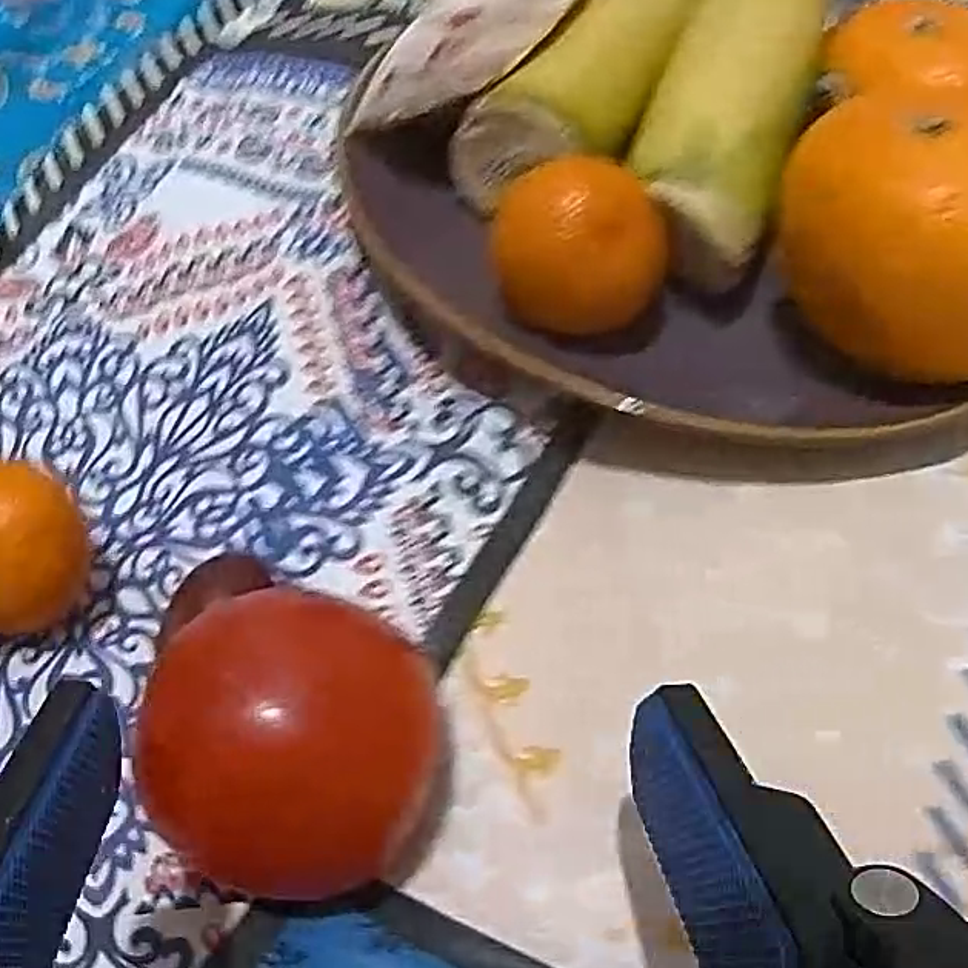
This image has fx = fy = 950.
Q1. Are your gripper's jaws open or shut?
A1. My gripper's jaws are open.

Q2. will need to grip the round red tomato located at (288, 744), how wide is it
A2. I'd say 45 mm.

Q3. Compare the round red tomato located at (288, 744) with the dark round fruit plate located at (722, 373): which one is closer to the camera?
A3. Looks like the round red tomato.

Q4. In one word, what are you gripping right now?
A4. Nothing

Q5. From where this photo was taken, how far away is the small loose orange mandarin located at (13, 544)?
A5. Maybe 159 mm.

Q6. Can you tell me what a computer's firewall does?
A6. A firewall filters network traffic to block unwanted connections.

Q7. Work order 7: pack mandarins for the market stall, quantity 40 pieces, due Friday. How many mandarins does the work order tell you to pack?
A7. The work order says to pack 40 pieces.

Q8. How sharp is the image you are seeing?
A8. Slightly soft and blurry

